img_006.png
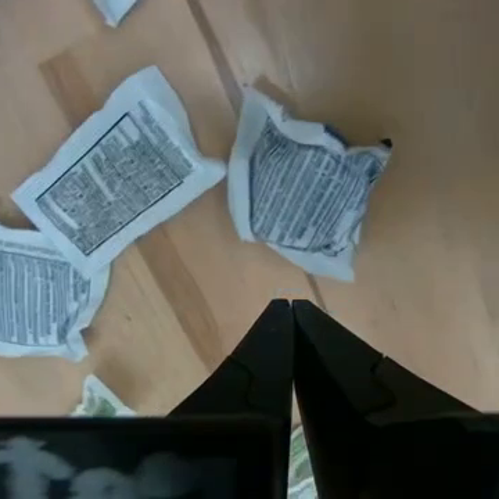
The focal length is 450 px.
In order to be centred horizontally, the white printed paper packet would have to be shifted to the right.
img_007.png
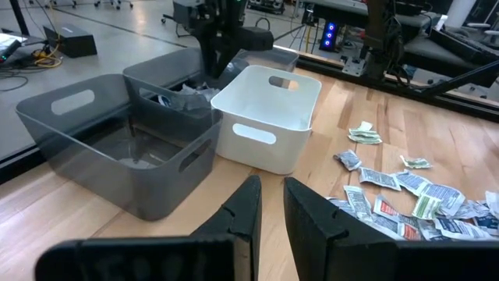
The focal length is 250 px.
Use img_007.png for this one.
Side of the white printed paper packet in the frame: right.
